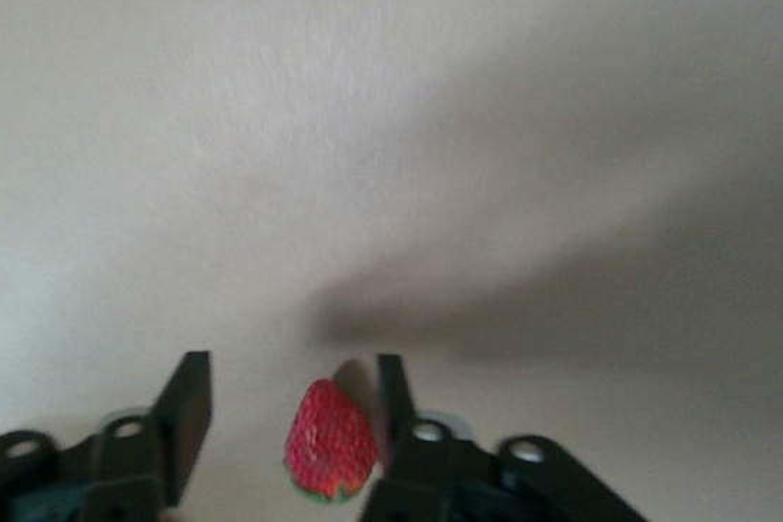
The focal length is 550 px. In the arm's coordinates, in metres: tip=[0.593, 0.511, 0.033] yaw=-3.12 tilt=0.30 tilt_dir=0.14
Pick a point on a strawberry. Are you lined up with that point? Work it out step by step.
Strawberry: pixel (330, 449)
Going straight down, the gripper lands at: (331, 332)
Offset right in the image ≈ 0.007 m
Offset up in the image ≈ -0.026 m
Image right, in the arm's axes = (cos(yaw), sin(yaw)) = (cos(-3.12), sin(-3.12)) = (-1.000, -0.022)
Image up, in the arm's axes = (-sin(yaw), cos(yaw)) = (0.022, -1.000)
Move = offset right · image right + offset up · image up = 0.007 · (-1.000, -0.022) + (-0.026) · (0.022, -1.000) = (-0.008, 0.026) m
Target = tip + move = (0.593, 0.511) + (-0.008, 0.026) = (0.585, 0.537) m
Distance to move = √((-0.008)² + 0.026²) = 0.027 m
Lined up (within 0.02 m)? 0.027 ≥ 0.02, so no
